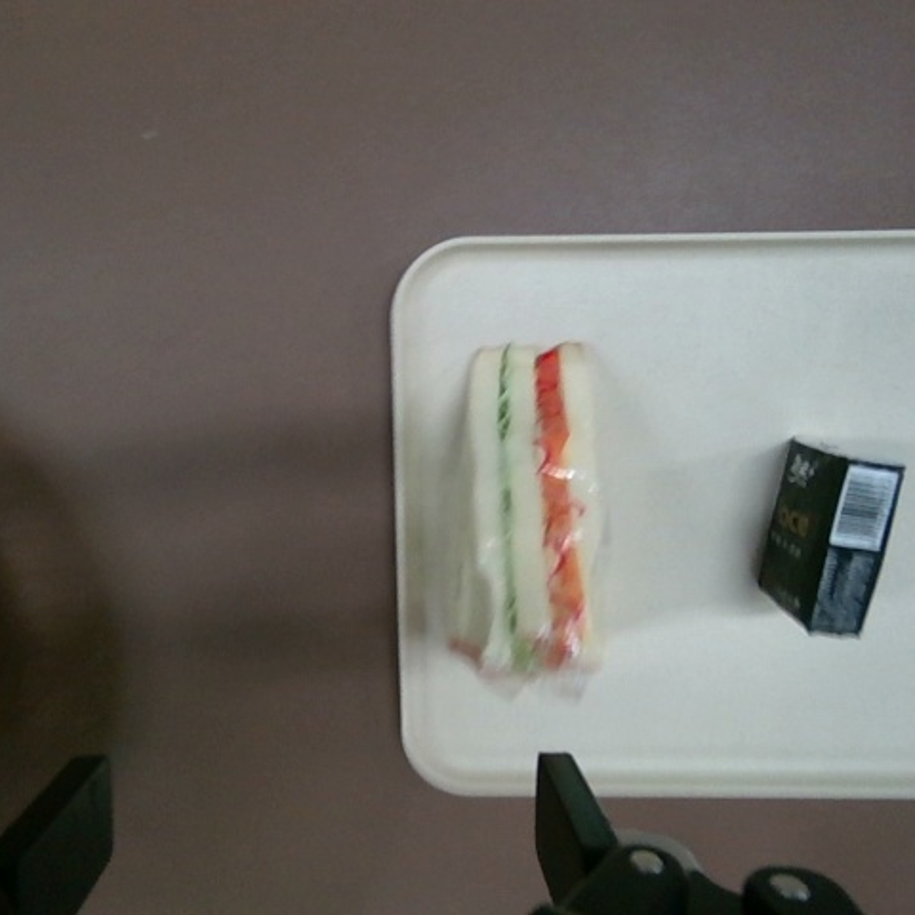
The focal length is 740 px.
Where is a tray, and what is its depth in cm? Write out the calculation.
Position in the image: (738, 344)
Endpoints: (710, 237), (710, 793)
Apparent span = 793 - 237 = 556 px
Real span ≈ 27.0 cm
Distance from the camera = focal length * real span / apparent span = 740 * 27.0 / 556 = 35.9 cm
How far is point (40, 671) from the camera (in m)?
0.377
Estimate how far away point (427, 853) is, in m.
0.386
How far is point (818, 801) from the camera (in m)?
0.370
